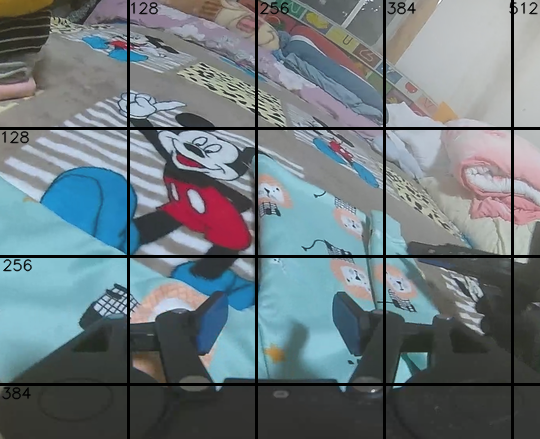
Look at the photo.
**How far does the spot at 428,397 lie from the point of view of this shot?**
Approx. 47 millimetres

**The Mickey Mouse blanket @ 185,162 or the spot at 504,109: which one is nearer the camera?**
The Mickey Mouse blanket @ 185,162

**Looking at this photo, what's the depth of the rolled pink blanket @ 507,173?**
Approx. 769 millimetres

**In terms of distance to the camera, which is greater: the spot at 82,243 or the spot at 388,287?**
The spot at 388,287

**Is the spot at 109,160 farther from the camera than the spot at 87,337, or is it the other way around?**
The spot at 109,160

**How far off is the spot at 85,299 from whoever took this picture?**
Approx. 127 millimetres

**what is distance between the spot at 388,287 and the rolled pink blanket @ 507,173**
Approx. 891 millimetres

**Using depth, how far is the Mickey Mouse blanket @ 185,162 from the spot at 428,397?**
Approx. 292 millimetres

